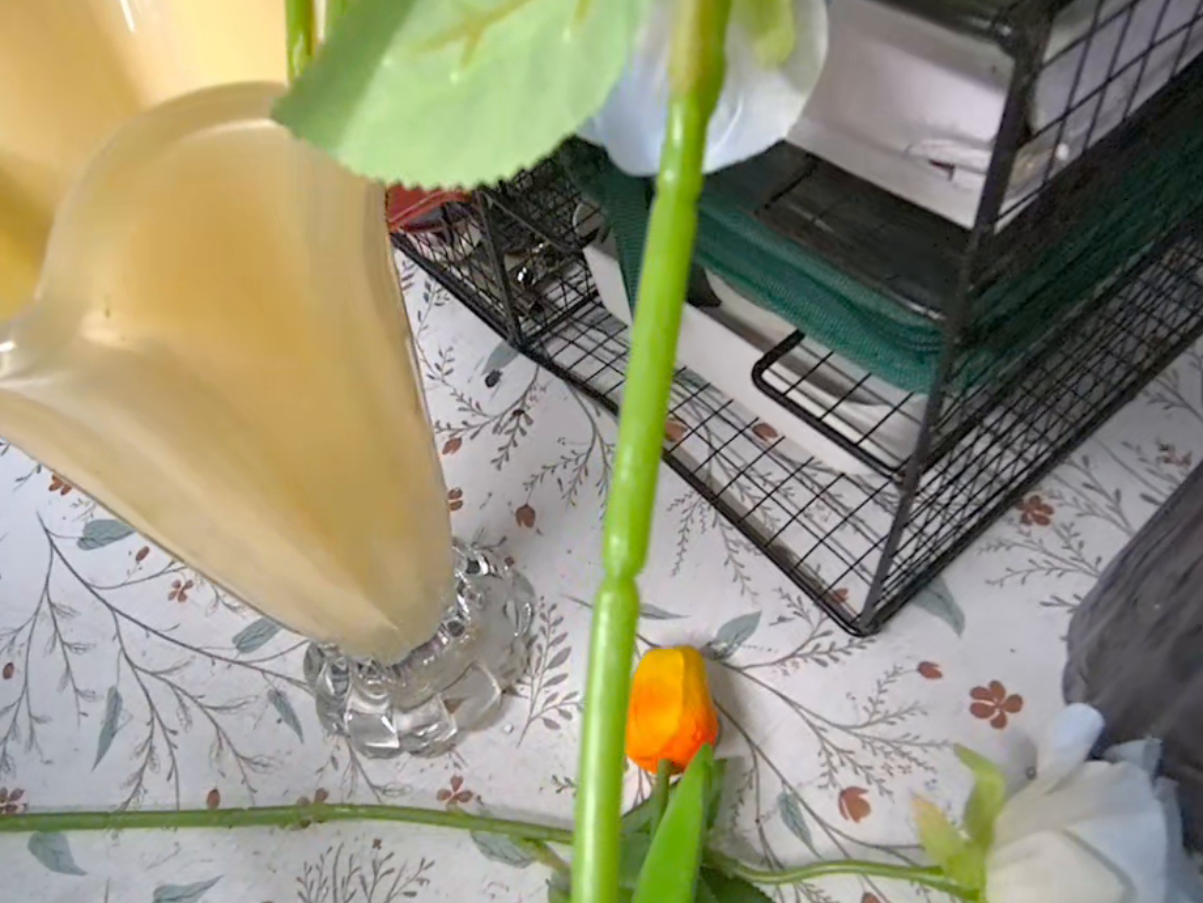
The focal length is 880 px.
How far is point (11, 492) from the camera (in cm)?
44.4
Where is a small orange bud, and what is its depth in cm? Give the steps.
Location: (670, 683)
Endpoints: (672, 648), (672, 763)
Span in pixels = 763 - 648 = 115 px
Real span: about 3.7 cm
Distance from the camera = focal length * real span / span in pixels = 880 * 3.7 / 115 = 28.3 cm
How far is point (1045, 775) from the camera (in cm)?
25.4
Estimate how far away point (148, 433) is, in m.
0.174
